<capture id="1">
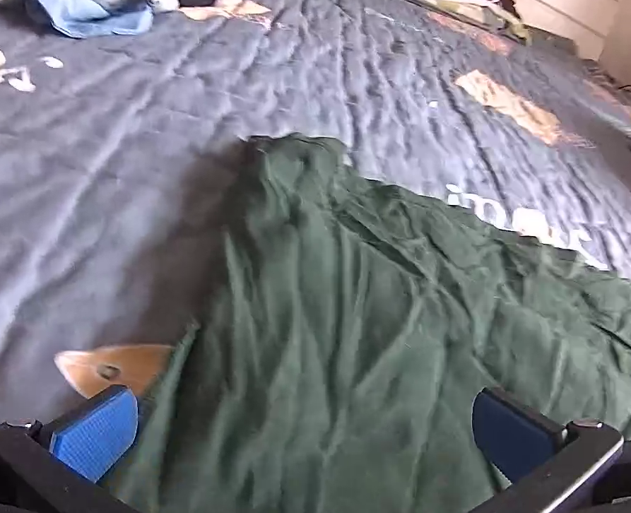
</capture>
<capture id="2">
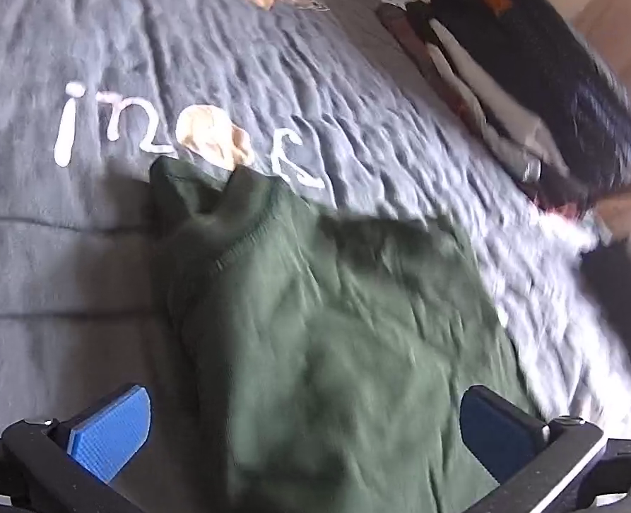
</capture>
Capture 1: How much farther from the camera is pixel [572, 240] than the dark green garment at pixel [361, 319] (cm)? Approximately 24.1 centimetres
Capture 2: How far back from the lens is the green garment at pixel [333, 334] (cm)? Approximately 23.3 centimetres
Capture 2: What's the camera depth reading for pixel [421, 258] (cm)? Approximately 31.6 centimetres
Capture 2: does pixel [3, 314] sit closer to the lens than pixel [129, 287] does Yep
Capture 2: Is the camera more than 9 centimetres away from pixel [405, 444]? Yep
